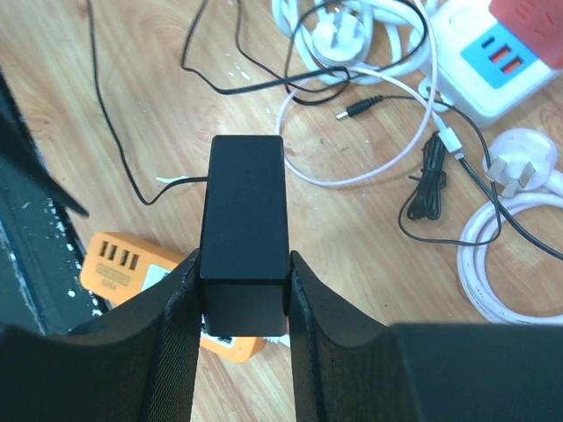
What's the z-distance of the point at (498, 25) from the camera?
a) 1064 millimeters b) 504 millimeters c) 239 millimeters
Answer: c) 239 millimeters
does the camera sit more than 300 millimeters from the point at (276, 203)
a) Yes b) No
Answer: b) No
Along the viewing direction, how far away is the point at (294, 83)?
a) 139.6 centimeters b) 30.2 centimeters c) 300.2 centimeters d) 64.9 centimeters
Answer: b) 30.2 centimeters
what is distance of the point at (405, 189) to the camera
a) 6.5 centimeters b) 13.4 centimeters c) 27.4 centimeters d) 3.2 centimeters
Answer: c) 27.4 centimeters
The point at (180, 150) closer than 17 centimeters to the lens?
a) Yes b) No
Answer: b) No
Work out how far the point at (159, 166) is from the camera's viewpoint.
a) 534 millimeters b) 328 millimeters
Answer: b) 328 millimeters
